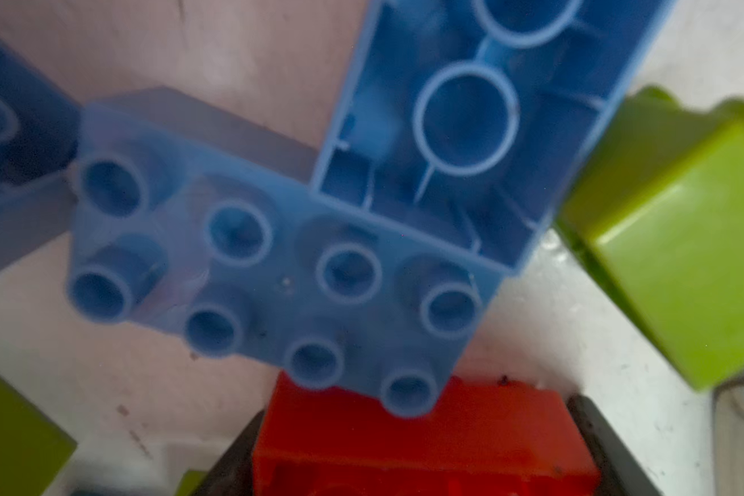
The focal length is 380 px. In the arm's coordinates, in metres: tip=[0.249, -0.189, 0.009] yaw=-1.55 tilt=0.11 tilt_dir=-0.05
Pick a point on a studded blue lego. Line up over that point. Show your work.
Studded blue lego: pixel (289, 269)
Where the gripper would land: (386, 440)
Offset right in the picture ≈ -0.015 m
Offset up in the picture ≈ 0.054 m
Picture right, in the arm's axes = (cos(yaw), sin(yaw)) = (cos(-1.55), sin(-1.55)) = (0.021, -1.000)
Picture up, in the arm's axes = (-sin(yaw), cos(yaw)) = (1.000, 0.021)
Move = offset right × picture right + offset up × picture up = -0.015 × (0.021, -1.000) + 0.054 × (1.000, 0.021) = (0.054, 0.016) m
Goal = tip + move = (0.249, -0.189) + (0.054, 0.016) = (0.303, -0.173) m
Length of the move = √(0.054² + 0.016²) = 0.056 m
Lined up before moving (within 0.02 m)? 0.056 ≥ 0.02, so no
